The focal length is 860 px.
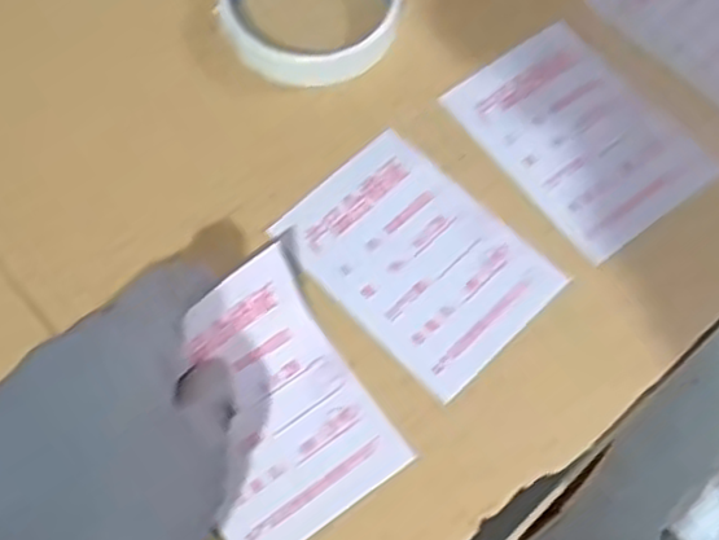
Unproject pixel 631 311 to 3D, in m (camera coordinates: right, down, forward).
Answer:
(0.113, 0.017, 0.363)

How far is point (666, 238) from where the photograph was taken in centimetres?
37.7

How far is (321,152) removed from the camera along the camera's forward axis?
394 mm

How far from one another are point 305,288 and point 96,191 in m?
0.106

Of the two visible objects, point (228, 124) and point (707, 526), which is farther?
point (228, 124)

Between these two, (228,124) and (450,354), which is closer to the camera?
(450,354)

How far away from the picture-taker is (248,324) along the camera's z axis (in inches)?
13.09

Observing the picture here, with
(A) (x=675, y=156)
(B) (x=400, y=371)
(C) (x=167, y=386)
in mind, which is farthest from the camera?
(A) (x=675, y=156)

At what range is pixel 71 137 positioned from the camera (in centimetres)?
38.8

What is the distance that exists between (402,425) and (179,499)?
11.4 centimetres

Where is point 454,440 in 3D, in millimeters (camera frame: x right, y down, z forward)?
(37, 67, 340)

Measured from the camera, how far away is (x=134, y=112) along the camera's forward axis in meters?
0.393

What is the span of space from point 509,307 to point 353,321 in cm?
6.6

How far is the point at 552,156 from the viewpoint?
15.36 inches

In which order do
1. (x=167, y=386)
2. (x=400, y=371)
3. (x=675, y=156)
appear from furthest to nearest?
(x=675, y=156)
(x=400, y=371)
(x=167, y=386)

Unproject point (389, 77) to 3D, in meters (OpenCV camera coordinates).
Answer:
(0.014, -0.094, 0.415)

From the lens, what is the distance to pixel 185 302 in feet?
0.952

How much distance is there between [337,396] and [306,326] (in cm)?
3.1

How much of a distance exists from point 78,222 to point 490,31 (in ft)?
0.720

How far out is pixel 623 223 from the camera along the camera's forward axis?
1.239ft

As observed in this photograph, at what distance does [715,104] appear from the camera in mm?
405

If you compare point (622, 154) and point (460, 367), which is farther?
point (622, 154)

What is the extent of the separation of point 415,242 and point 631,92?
129mm
